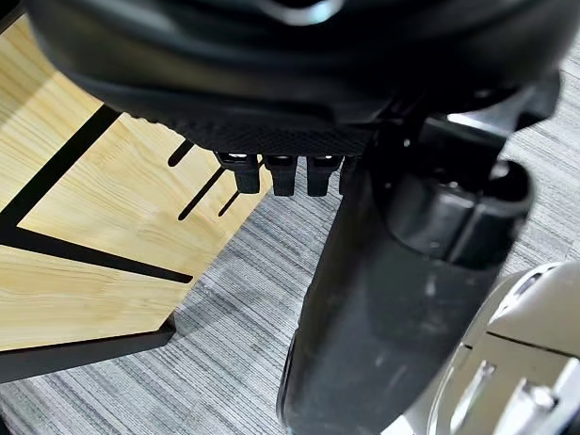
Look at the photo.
3D dist the surface at [31, 228] to the surface at [153, 349] (meters)	0.496
point-to-point distance the surface at [210, 233]–the surface at [398, 386] (meters)	0.475
the surface at [153, 349] rearward offset from the surface at [210, 233] (meters)	0.123
range to the surface at [31, 228] (meters)	0.233
the surface at [398, 386] z-depth (meters)	0.065
